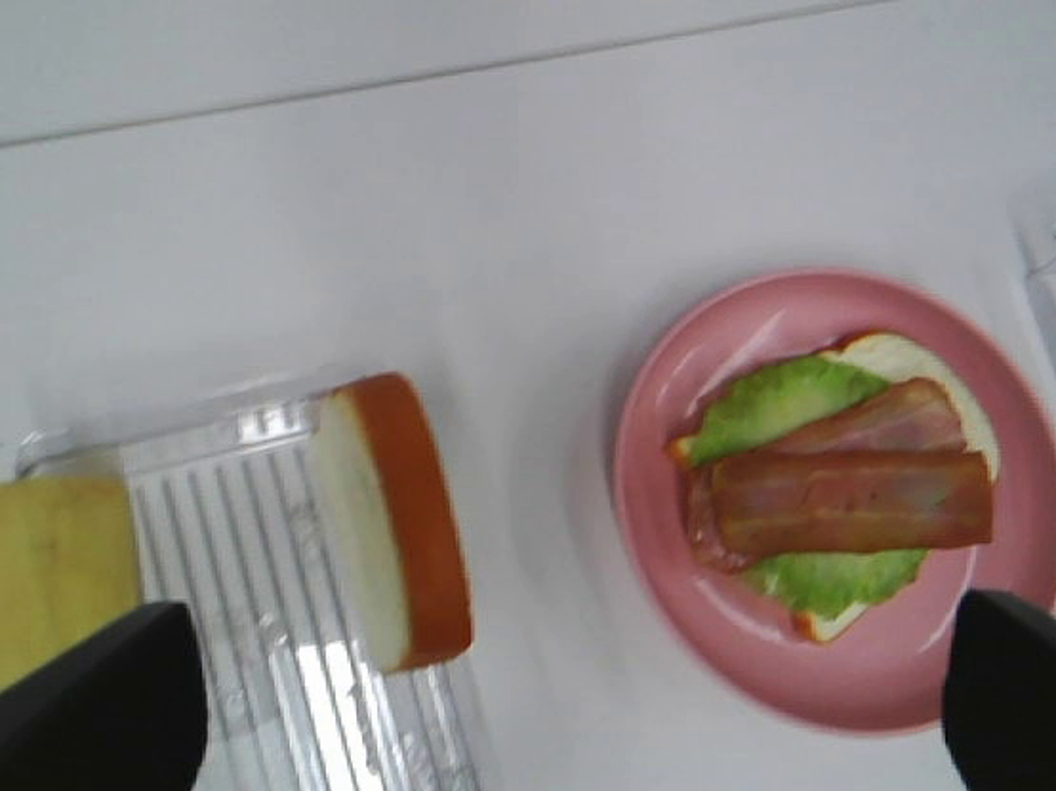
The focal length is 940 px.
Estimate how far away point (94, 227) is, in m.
0.42
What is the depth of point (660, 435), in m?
0.43
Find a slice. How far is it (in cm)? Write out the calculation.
Pixel: (378, 462)
Edges: (358, 382), (427, 664)
Size in the image = sqrt((427 - 358)**2 + (664 - 382)**2) = 290 px
Real size ~ 9.2 cm
Depth = focal length * real size / size in the image = 940 * 9.2 / 290 = 29.8 cm
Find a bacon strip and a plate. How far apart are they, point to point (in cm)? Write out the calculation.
Bacon strip: at (849, 500), depth ~ 40.8 cm
Plate: at (877, 677), depth ~ 42.0 cm
Gap across the image ~ 8.1 cm
Depth gap = 42.0 - 40.8 = 1.2 cm
Total distance = sqrt(gap across the image**2 + depth gap**2) = sqrt(8.1**2 + 1.2**2) = 8.2 cm
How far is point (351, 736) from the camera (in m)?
0.40
